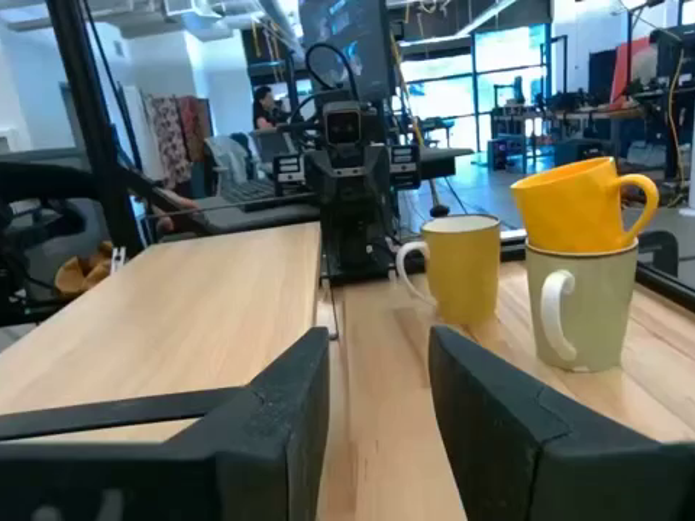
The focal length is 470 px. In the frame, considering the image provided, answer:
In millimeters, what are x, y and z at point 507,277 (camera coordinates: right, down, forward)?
(234, 24, 691)

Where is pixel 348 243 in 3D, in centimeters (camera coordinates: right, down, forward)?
(0.1, -2.6, 75.1)

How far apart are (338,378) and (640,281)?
16.54 inches

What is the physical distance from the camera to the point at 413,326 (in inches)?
22.45

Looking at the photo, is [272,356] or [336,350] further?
[336,350]

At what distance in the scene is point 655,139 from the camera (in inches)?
160.29

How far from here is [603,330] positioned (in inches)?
16.83

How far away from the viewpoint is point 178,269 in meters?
0.409

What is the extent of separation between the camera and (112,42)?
435.4 centimetres

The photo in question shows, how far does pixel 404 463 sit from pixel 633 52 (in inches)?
183.24

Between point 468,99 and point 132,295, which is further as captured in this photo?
point 468,99

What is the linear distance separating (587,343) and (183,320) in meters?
0.353

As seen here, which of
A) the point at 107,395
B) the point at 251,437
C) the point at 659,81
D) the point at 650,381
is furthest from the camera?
the point at 659,81

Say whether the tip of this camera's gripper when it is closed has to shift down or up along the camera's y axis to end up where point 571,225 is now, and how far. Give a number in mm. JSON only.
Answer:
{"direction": "up", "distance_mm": 50}

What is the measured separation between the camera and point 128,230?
0.735m

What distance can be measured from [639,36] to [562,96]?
3.312 feet

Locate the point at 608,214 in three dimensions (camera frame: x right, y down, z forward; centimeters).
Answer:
(22.4, -3.9, 40.4)

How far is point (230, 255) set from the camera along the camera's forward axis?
0.428m

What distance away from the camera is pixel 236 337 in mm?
256

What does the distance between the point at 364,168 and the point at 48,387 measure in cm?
41.2

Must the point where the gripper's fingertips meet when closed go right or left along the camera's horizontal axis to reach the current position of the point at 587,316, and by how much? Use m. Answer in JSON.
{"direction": "right", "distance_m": 0.206}

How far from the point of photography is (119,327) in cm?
29.8

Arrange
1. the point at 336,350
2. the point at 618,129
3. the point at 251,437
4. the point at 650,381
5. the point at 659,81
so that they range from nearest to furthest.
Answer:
the point at 251,437 < the point at 650,381 < the point at 336,350 < the point at 659,81 < the point at 618,129

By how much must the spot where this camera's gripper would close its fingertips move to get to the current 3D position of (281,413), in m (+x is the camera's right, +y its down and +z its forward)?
(-0.018, 0.002, -0.044)

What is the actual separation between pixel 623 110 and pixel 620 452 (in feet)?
15.209

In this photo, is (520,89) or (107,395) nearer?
(107,395)

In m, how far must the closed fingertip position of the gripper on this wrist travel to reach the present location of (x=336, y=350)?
0.436
